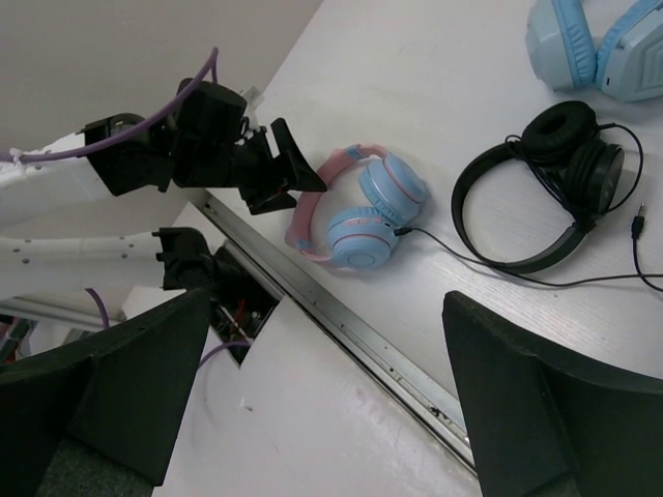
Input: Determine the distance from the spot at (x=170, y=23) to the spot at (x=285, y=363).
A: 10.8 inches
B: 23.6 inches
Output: B
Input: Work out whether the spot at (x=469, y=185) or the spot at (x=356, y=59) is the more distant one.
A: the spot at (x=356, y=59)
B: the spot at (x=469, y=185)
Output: A
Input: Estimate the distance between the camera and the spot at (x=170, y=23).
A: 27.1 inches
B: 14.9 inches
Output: A
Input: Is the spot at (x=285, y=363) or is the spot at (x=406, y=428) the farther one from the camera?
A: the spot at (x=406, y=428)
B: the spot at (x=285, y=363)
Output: B
